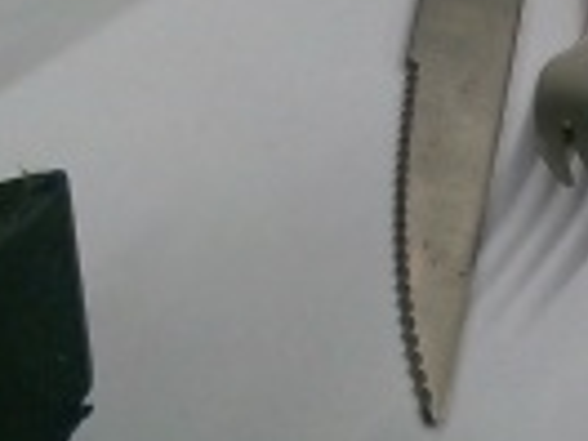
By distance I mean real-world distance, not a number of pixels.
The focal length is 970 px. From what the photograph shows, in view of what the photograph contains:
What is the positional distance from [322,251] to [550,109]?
0.167ft

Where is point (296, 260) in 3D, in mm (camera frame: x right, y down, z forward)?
(1, 6, 160)

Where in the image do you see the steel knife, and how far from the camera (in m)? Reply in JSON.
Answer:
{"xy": [469, 55], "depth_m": 0.183}

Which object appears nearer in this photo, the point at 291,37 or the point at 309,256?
the point at 309,256

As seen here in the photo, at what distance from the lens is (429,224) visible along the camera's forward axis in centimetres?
16.1

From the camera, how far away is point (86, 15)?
0.194 metres

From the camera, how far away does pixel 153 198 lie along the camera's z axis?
0.551ft

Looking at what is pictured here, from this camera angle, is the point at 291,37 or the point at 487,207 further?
the point at 291,37

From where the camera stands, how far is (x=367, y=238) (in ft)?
0.532

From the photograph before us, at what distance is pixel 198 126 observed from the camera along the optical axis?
0.580ft

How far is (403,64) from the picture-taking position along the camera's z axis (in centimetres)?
18.6

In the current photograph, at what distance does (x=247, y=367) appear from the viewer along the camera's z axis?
0.149 m

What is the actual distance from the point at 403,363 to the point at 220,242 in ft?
0.119

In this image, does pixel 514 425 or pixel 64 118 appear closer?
pixel 514 425

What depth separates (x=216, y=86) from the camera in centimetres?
18.3

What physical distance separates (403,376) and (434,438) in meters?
0.011

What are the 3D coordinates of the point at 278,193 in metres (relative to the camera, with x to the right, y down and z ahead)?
(-0.002, -0.005, 0.168)

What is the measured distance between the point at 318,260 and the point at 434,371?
0.027m
